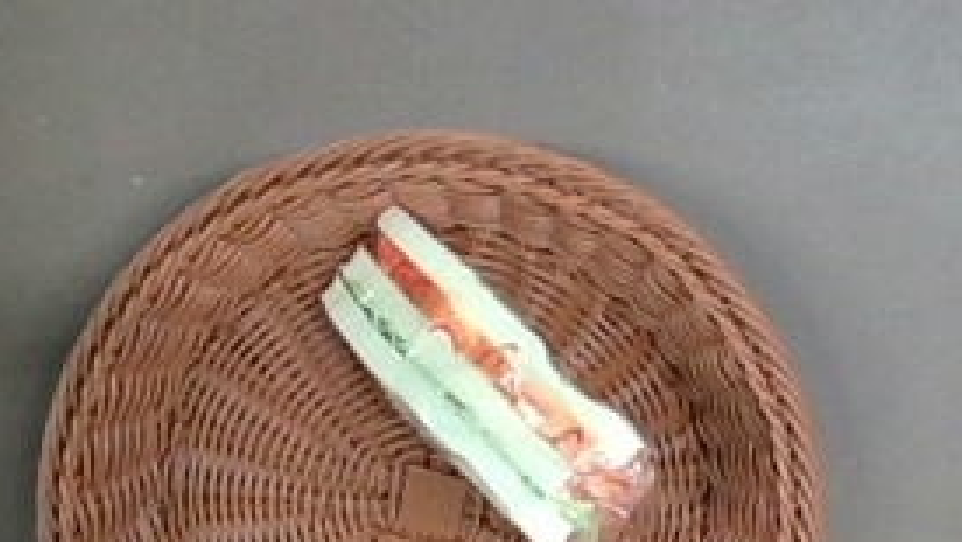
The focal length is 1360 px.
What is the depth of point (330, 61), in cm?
53.0
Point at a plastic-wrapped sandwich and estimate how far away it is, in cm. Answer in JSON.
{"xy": [456, 358], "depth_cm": 46.8}
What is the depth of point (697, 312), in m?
0.507
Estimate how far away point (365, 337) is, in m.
0.497
